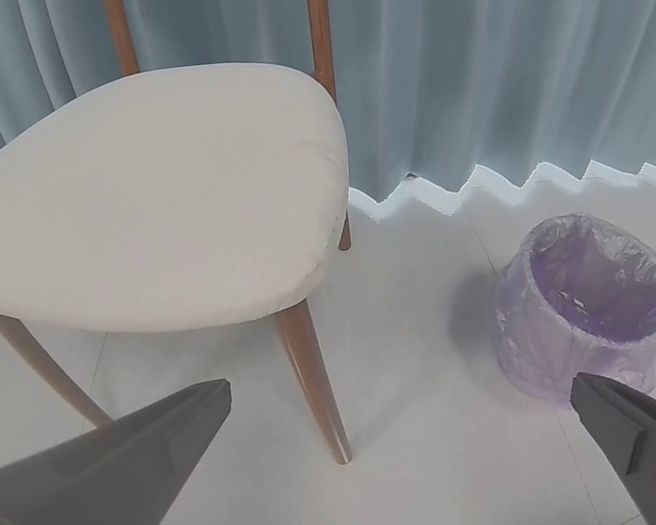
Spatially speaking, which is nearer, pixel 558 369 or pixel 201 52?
pixel 558 369

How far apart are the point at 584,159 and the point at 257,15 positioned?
877 millimetres

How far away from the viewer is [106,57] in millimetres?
583

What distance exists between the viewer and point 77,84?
1.920 feet

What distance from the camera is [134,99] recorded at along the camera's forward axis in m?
0.389

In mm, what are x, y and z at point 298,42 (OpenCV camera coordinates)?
(-68, -410, 622)

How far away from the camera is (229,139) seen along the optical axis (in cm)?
30.2

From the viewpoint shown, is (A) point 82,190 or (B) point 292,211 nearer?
(B) point 292,211

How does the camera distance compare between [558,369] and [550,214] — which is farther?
[550,214]

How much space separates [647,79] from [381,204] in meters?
0.790

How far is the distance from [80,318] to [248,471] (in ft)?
1.439

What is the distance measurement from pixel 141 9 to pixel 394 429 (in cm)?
78.6

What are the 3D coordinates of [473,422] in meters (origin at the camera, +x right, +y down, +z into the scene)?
(0.224, 0.264, 0.544)

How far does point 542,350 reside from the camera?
1.329 ft

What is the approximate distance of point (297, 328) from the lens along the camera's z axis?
280 mm

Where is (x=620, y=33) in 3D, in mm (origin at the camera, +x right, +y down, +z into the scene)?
(634, -495, 541)

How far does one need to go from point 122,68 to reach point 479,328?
758 mm

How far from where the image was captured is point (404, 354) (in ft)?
2.106

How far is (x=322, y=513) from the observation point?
0.493m

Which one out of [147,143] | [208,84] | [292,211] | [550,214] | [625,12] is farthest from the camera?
[550,214]

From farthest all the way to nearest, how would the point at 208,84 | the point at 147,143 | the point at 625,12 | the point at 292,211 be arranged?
the point at 625,12
the point at 208,84
the point at 147,143
the point at 292,211

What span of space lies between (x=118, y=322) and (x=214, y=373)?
487mm

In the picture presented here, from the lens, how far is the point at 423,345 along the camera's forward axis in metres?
0.647
